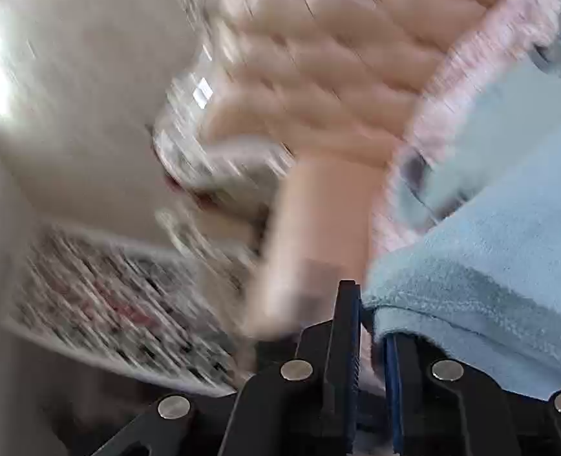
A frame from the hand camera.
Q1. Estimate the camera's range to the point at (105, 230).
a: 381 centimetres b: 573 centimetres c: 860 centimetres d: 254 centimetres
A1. d

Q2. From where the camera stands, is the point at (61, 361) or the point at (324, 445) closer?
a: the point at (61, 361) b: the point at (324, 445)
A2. b

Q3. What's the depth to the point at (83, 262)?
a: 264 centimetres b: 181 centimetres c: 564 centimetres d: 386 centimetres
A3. a

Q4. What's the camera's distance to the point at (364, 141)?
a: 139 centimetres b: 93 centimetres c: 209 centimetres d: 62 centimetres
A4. b

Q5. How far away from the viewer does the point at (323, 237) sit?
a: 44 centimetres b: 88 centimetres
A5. b

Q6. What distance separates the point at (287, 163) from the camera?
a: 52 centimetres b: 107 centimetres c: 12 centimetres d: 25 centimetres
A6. b

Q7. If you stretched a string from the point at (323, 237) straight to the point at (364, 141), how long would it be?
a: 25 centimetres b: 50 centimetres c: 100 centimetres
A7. a

